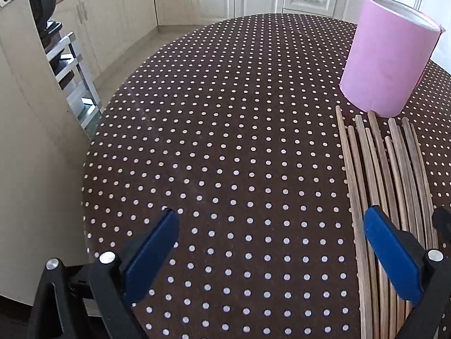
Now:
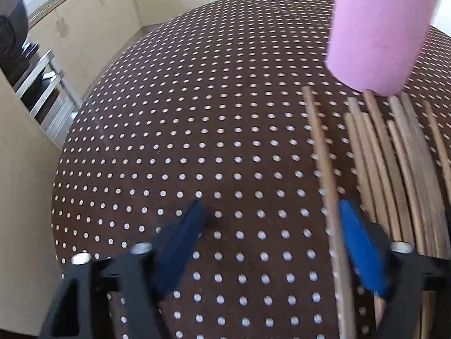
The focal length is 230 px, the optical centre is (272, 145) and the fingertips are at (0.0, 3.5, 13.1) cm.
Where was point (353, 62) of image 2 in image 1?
[363, 86]
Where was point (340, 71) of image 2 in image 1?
[350, 93]
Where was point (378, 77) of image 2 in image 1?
[382, 101]
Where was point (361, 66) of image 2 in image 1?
[370, 90]
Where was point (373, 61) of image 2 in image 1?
[380, 88]
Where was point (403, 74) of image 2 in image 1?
[401, 102]
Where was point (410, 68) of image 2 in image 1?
[408, 97]
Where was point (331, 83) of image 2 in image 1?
[343, 102]
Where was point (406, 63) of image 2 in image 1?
[405, 93]
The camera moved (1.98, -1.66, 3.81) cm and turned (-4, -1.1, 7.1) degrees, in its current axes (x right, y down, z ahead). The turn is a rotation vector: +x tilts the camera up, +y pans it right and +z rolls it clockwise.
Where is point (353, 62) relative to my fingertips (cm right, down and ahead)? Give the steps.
Same point in image 1: (363, 86)
Lens distortion: too large to triangulate
Depth by eye ≈ 16.3 cm
Right of the camera ≈ 6.3 cm
Down from the camera ≈ -6.5 cm
Offset = (right, down, depth) − fingertips = (6.3, -6.5, 16.3) − (0.0, 3.5, 13.1) = (6.3, -10.0, 3.2) cm
Would the fingertips close on that exact spot? no
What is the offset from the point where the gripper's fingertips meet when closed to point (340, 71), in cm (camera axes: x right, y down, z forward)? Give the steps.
Same point in image 1: (350, 93)
Lens distortion: small
Corrected for the turn = (350, 93) rotated by (4, 1.1, -7.1) degrees = (348, 66)
Shift in x = 348 − 340 = 8 px, too small to triangulate
Depth by eye ≈ 17.7 cm
Right of the camera ≈ 5.6 cm
Down from the camera ≈ -6.1 cm
Offset = (right, down, depth) − fingertips = (5.6, -6.1, 17.7) − (0.0, 3.5, 13.1) = (5.6, -9.6, 4.6) cm
Would the fingertips close on that exact spot? no
